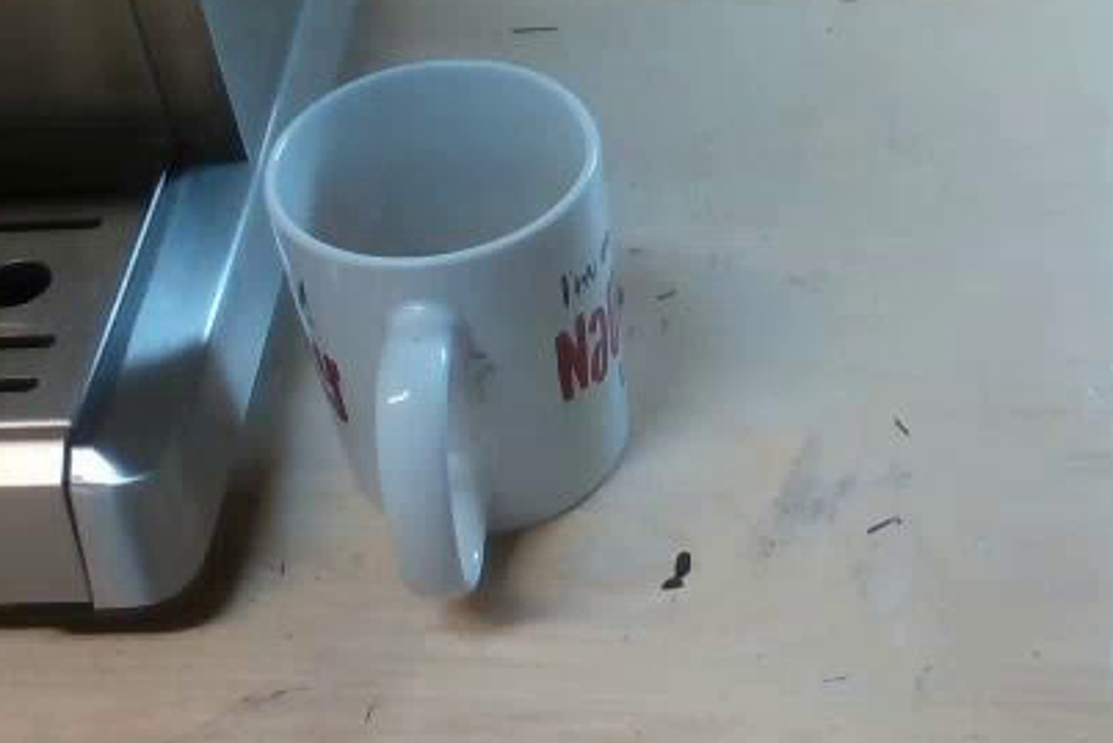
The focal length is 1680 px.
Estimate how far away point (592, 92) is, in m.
0.59
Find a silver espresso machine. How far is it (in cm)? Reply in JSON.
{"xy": [15, 51], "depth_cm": 46.1}
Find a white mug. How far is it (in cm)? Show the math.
Location: (432, 194)
Endpoints: (406, 68), (525, 525)
Span in the image = sqrt((525 - 406)**2 + (525 - 68)**2) = 472 px
True span ~ 12.2 cm
Depth = focal length * true span / span in the image = 1680 * 12.2 / 472 = 43.4 cm
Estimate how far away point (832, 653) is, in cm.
42.1
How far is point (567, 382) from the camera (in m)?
0.42
